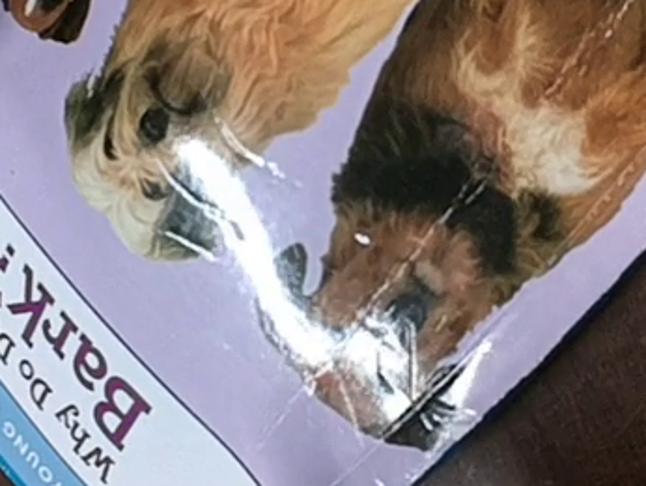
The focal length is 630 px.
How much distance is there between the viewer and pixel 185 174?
0.392ft

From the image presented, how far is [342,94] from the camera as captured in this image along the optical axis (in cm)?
10.5

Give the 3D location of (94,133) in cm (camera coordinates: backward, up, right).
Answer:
(-12.7, 2.3, -4.8)

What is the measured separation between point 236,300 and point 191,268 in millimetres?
11

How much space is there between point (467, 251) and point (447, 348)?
1.6 centimetres

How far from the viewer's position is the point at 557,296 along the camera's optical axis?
0.311 feet

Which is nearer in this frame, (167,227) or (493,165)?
(493,165)

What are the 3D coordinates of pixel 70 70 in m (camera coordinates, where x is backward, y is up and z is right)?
(-0.129, 0.038, -0.056)

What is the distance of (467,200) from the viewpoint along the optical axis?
100 millimetres

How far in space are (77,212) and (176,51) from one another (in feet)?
0.139

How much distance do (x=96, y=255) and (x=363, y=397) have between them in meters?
0.065

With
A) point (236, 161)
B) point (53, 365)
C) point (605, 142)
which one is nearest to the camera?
point (605, 142)

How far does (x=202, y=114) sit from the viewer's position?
0.117m

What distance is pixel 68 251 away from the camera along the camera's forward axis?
0.135 metres

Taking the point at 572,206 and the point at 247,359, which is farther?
the point at 247,359

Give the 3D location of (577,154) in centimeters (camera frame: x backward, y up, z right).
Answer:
(-9.2, 1.4, 3.9)

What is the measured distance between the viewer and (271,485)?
0.120 metres

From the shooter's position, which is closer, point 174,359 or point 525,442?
point 525,442

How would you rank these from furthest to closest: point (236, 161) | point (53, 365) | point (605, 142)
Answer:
point (53, 365) → point (236, 161) → point (605, 142)

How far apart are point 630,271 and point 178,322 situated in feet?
0.279

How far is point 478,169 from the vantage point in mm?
98

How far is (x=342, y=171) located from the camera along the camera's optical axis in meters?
0.107

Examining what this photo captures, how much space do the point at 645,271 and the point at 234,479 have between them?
8.9 cm
